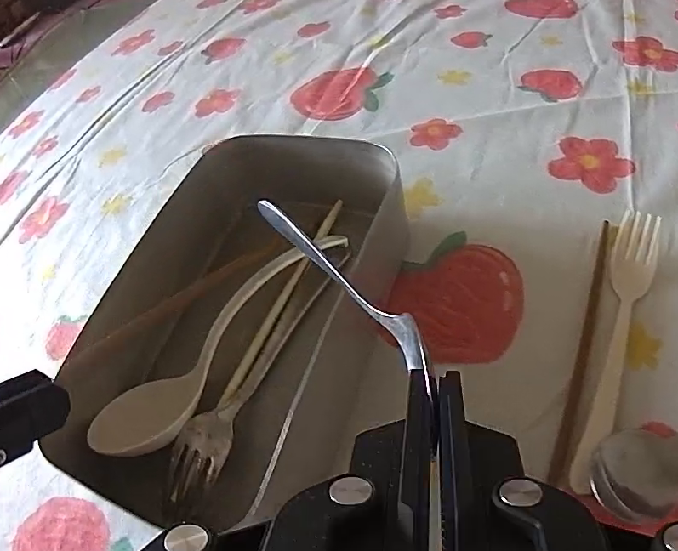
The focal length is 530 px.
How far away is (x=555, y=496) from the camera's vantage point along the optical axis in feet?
0.240

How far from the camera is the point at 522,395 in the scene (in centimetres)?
22.0

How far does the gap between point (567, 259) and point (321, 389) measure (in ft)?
0.494

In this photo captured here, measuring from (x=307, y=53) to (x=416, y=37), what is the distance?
0.104 m

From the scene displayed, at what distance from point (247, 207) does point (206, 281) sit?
2.26 inches

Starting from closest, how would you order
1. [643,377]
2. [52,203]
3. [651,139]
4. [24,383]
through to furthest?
[24,383] → [643,377] → [651,139] → [52,203]

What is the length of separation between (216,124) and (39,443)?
0.299 meters

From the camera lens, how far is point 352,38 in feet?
1.552

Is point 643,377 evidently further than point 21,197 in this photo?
No

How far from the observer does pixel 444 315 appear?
257 millimetres

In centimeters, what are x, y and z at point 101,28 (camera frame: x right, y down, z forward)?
(-40.3, -38.8, 72.4)

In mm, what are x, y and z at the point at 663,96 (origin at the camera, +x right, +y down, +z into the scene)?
(246, -140, 332)

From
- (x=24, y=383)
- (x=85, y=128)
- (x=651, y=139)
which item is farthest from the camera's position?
(x=85, y=128)

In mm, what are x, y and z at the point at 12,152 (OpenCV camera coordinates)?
(-385, -134, 510)

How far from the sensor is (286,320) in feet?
0.898

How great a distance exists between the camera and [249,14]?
0.577 m

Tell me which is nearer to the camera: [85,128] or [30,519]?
[30,519]

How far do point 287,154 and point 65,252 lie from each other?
198mm

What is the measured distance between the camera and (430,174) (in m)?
0.324

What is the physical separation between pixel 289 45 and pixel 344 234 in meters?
0.285

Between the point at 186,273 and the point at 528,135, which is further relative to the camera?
the point at 528,135

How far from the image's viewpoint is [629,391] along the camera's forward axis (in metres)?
0.207

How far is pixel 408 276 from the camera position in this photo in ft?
0.910
